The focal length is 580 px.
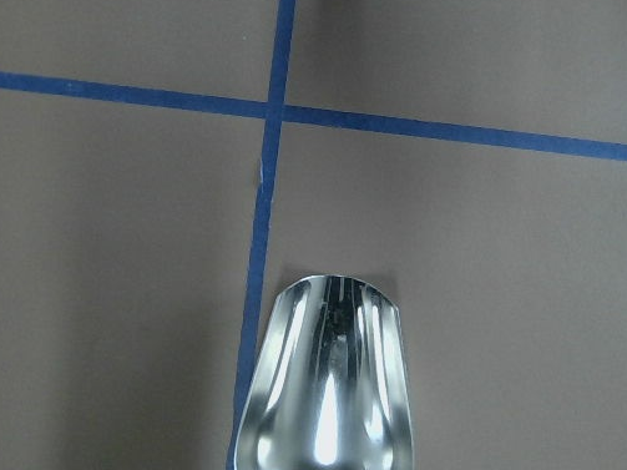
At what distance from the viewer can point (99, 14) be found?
0.349m

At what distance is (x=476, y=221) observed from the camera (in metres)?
0.350

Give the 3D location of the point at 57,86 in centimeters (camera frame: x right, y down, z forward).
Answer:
(-15.3, -8.9, 34.9)

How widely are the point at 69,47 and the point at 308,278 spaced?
199mm

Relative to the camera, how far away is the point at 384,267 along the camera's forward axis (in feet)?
1.148

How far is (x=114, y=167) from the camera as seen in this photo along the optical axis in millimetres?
349

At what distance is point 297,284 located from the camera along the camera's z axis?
0.340 m

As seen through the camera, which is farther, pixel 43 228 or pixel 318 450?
pixel 43 228

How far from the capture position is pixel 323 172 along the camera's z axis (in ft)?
1.146

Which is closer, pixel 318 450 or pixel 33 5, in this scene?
pixel 318 450

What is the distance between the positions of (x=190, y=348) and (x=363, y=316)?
10.7 cm

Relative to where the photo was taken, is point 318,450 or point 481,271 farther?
point 481,271

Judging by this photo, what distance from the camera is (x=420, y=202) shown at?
0.350 metres

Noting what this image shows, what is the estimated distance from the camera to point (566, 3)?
349 mm

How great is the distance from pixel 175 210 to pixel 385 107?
0.142 meters

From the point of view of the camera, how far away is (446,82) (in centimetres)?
34.9

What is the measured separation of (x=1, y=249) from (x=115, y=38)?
0.474 ft

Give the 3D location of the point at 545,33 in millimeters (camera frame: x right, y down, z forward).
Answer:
(141, -123, 349)

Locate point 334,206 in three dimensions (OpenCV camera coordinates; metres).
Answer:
(0.013, -0.017, 0.350)

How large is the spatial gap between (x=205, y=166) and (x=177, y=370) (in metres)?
0.125

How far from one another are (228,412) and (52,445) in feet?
0.355
